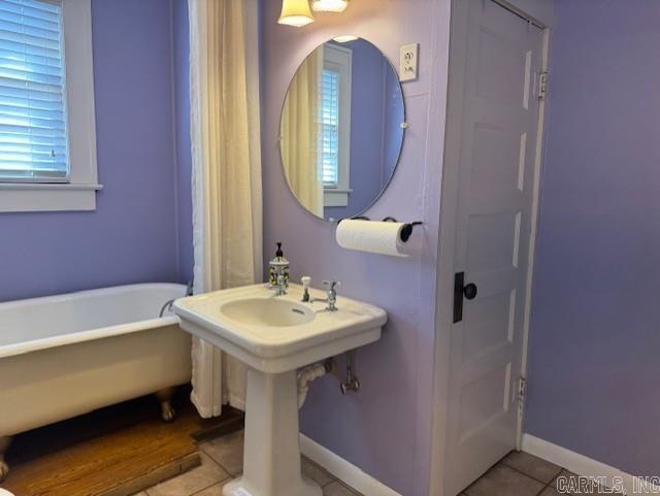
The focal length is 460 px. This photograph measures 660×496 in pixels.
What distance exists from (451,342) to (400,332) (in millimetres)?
181

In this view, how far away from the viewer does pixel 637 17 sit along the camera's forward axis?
1699 mm

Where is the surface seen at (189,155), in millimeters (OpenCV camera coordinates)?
(-835, -551, 2744)

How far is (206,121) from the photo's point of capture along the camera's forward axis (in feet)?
6.81

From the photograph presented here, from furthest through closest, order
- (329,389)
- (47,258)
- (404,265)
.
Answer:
(47,258) → (329,389) → (404,265)

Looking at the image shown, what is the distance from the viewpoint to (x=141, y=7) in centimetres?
267

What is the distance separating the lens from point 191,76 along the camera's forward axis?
2.07 m

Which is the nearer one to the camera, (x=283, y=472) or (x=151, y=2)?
(x=283, y=472)

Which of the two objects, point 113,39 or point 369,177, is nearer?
point 369,177

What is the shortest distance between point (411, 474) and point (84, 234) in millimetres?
2119

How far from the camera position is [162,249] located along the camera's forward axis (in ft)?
9.56

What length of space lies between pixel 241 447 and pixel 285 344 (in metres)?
1.03

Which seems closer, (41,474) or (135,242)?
(41,474)

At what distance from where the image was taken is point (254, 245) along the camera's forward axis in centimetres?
223

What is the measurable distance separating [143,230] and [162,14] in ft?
4.24

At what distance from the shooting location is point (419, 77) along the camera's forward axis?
156 cm

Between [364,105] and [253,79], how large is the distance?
25.8 inches

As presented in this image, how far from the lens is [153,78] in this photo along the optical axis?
109 inches

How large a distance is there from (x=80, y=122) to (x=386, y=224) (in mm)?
1927

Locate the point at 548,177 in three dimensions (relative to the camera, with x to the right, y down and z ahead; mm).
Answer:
(937, -301, 1986)

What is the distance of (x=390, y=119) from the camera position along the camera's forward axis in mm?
1657

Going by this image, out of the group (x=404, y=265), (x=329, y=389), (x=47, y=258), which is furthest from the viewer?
(x=47, y=258)

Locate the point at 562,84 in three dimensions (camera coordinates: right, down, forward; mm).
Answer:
(963, -679, 1915)
